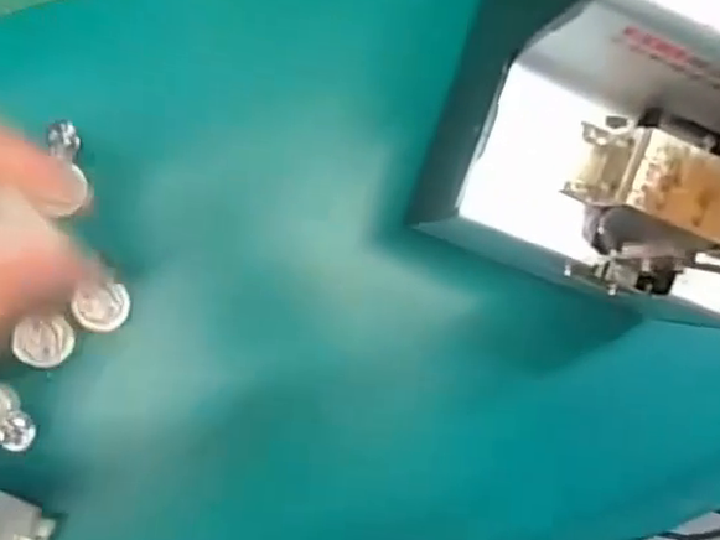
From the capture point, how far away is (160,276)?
36.3 cm

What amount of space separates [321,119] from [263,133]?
0.028 meters

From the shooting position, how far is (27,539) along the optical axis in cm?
28.9

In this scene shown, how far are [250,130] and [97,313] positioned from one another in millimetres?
117

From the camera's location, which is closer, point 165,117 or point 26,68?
point 26,68

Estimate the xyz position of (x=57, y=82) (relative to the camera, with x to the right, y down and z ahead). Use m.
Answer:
(-0.120, -0.073, 0.320)

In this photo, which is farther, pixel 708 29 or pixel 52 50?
pixel 52 50

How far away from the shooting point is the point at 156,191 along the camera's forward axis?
0.353 meters

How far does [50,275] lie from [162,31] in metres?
0.158

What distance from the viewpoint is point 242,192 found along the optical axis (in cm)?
37.1

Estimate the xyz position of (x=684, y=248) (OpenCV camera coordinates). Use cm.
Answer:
(11.3, -0.7, 27.0)

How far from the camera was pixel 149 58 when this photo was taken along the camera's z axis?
0.337 meters

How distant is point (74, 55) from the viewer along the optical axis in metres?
0.321

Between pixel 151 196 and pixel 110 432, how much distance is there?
11.3 centimetres

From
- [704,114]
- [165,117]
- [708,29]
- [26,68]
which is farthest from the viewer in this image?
[165,117]

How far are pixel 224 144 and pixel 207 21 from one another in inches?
2.02

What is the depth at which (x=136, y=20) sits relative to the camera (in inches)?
12.99

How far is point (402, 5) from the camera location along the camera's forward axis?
360 mm

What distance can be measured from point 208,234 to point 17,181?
0.553ft

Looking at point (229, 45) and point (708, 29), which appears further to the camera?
point (229, 45)

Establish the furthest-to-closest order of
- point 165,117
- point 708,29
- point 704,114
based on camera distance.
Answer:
point 165,117
point 704,114
point 708,29

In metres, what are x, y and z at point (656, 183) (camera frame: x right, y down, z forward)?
(0.095, -0.027, 0.251)

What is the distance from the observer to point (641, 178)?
25.1 centimetres
